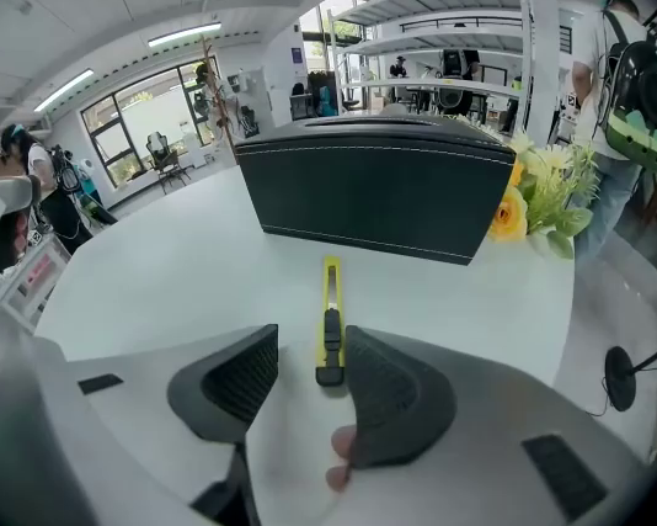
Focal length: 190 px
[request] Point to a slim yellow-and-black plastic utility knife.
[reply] (331, 325)
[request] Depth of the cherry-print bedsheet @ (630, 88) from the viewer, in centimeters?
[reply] not in the image
